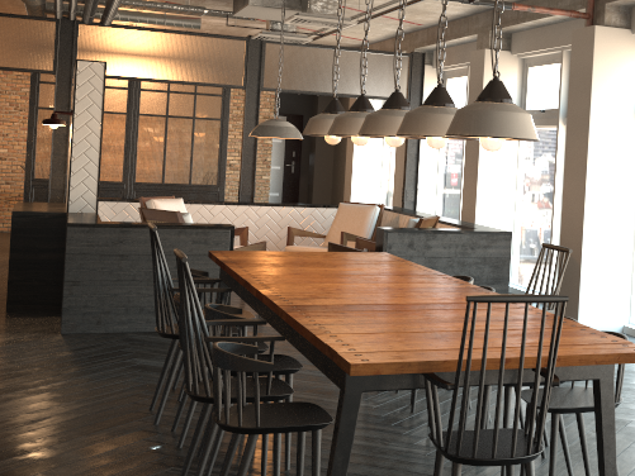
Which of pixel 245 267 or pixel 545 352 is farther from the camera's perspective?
pixel 245 267

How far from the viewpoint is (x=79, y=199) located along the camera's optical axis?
9754 mm

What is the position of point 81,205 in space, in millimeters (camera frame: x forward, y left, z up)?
(9760, 1887, 294)

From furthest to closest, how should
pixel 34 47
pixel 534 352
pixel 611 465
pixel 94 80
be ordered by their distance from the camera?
pixel 34 47 → pixel 94 80 → pixel 611 465 → pixel 534 352

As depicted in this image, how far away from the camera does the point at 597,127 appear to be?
878 cm

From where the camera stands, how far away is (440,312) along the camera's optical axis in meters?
4.72

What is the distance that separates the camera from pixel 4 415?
20.4ft

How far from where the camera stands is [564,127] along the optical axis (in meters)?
10.4

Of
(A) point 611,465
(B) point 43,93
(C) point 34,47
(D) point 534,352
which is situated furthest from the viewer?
(B) point 43,93

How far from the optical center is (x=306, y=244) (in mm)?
12507

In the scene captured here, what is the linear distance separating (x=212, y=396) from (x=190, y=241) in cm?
433

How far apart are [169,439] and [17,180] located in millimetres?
12203

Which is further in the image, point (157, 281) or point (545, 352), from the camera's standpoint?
point (157, 281)

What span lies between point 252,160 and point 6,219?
18.3 feet

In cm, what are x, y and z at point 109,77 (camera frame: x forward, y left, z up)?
(1264, 220, 180)

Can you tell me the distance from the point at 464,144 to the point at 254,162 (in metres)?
2.50

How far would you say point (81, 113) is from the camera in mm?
9689

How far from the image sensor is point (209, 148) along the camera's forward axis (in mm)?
14006

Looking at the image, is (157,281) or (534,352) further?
(157,281)

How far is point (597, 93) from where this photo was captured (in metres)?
8.75

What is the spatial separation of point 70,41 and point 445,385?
386 inches

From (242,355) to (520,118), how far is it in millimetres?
1425

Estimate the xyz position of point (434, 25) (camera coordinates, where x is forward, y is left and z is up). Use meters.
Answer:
(13.29, -1.43, 2.67)
